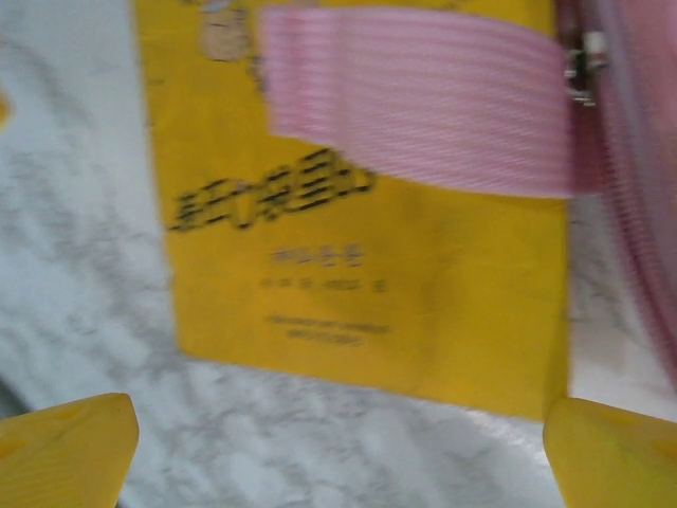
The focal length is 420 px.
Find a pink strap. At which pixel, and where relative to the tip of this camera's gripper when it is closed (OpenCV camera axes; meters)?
(423, 101), offset (0.016, -0.066, -0.014)

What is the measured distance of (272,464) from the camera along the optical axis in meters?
0.171

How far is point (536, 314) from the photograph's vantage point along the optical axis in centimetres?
10.1

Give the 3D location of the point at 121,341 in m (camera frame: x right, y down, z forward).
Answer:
(-0.109, 0.042, 0.208)

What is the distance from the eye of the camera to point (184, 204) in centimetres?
15.5

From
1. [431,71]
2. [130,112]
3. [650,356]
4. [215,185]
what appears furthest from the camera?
[130,112]

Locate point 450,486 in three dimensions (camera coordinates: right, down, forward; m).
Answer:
(0.036, 0.074, 0.134)

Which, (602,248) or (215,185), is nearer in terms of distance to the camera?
(602,248)

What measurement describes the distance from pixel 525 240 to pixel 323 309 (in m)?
0.062

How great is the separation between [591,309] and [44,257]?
0.857 ft

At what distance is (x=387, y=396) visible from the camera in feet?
0.461

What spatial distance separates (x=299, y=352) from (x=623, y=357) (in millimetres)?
93

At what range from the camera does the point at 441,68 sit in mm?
76

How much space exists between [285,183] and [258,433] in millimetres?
106

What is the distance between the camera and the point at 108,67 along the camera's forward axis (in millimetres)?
183

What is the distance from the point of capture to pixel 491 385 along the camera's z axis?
0.360ft

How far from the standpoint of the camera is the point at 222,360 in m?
0.161

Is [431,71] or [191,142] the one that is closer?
[431,71]
